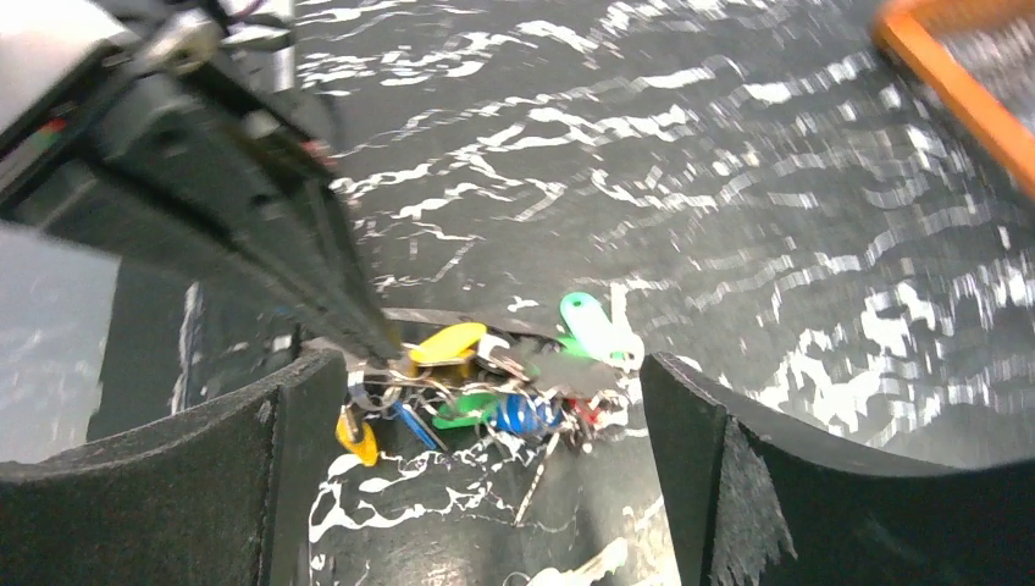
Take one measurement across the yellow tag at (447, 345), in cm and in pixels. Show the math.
Physical size ≈ 3.3 cm
Endpoints: (409, 355), (480, 337)
Size in pixels = √((480 − 409)² + (355 − 337)²) = 73 px
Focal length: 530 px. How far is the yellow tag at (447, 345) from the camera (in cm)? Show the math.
Distance from the camera = focal length × physical size ÷ size in pixels = 530 × 3.3 ÷ 73 = 24.0 cm
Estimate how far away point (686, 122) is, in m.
0.374
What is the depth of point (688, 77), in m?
0.396
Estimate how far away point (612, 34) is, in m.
0.430
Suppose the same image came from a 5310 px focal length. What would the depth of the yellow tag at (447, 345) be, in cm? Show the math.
Distance from the camera = focal length × physical size ÷ size in pixels = 5310 × 3.3 ÷ 73 = 240.0 cm
